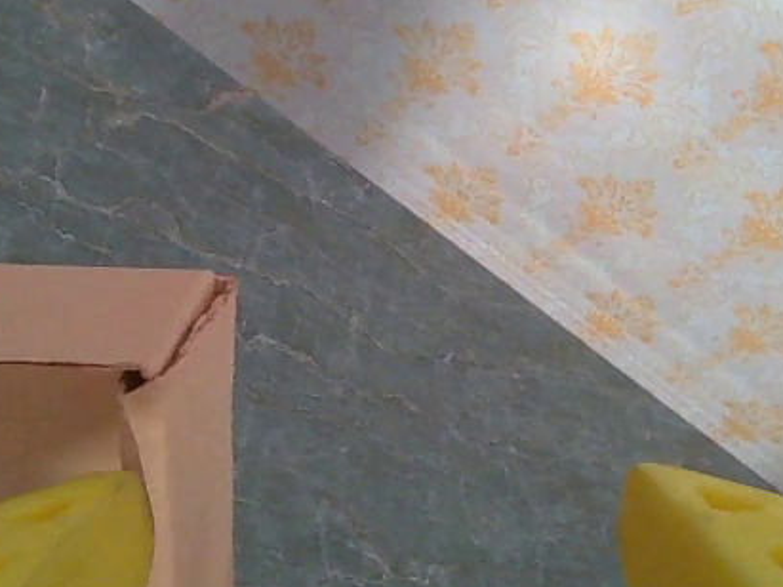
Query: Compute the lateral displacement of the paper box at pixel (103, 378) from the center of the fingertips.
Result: Close to 35 mm to the left.
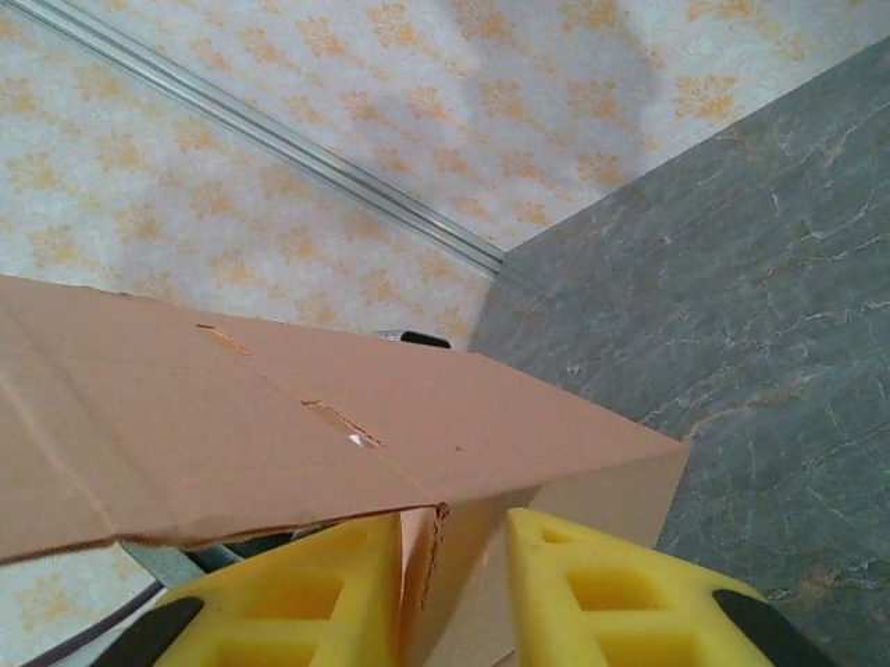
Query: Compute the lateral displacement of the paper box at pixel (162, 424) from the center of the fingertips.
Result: Close to 40 mm to the left.
